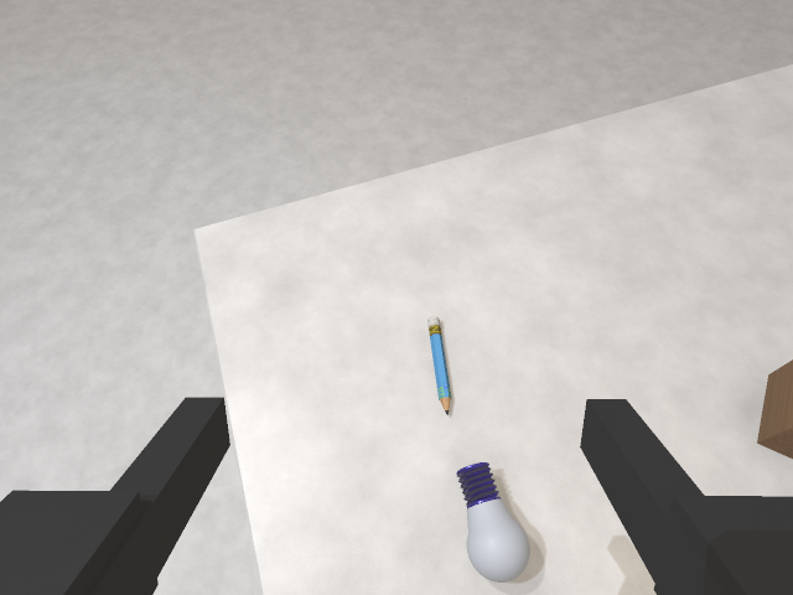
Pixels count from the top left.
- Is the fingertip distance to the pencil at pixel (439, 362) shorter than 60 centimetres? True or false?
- True.
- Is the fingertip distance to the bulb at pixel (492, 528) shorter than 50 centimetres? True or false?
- True.
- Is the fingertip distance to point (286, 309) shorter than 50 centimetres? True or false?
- True.
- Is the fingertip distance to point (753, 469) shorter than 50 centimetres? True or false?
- True.
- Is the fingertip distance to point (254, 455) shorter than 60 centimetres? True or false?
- True.
